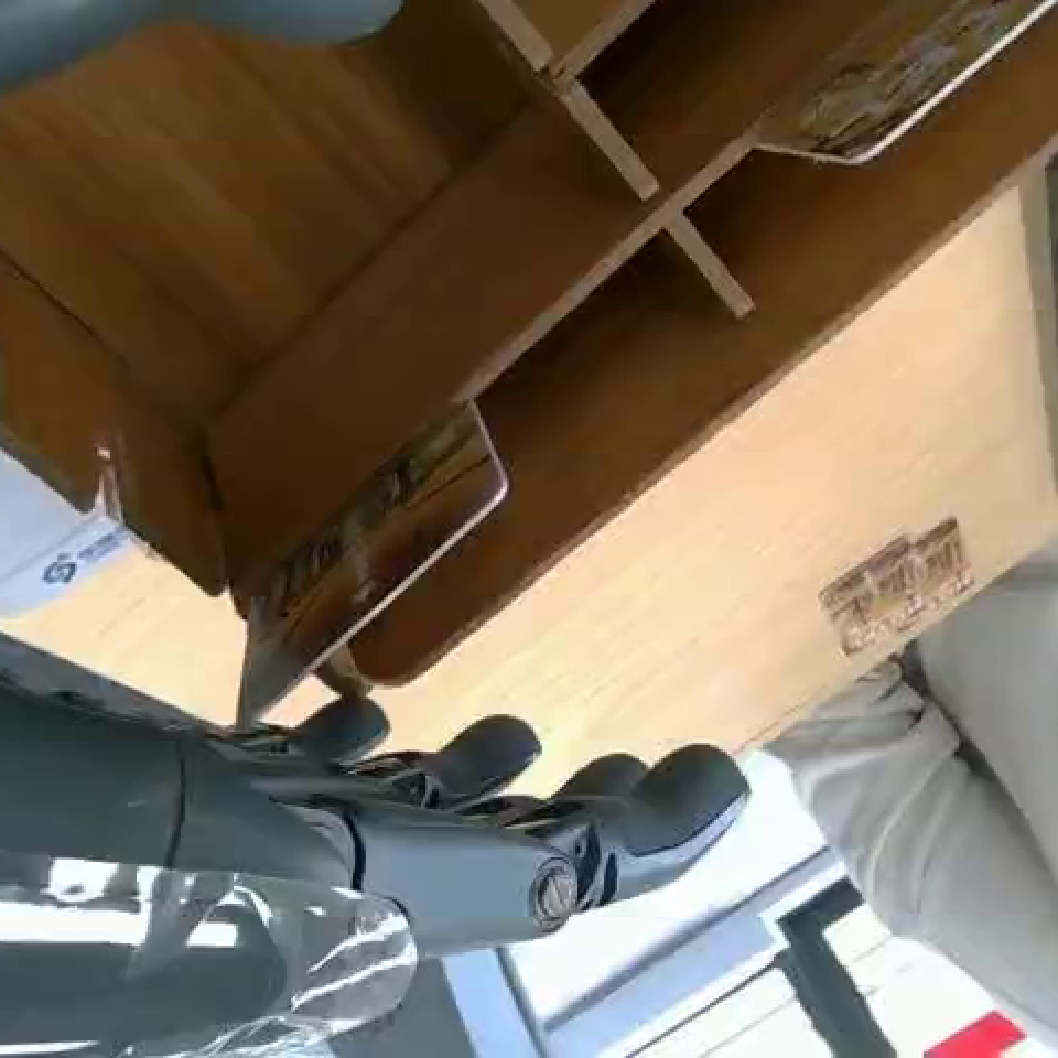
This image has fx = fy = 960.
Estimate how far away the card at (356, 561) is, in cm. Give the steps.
Actual size ≈ 5.6 cm
Edge pixels: (245, 665), (489, 440)
Size in pixels = √((489 − 245)² + (665 − 440)²) = 332 px
Depth = focal length × actual size / size in pixels = 960 × 5.6 / 332 = 16.2 cm
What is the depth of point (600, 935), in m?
3.053
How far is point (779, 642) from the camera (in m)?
0.527
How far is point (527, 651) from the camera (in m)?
0.440
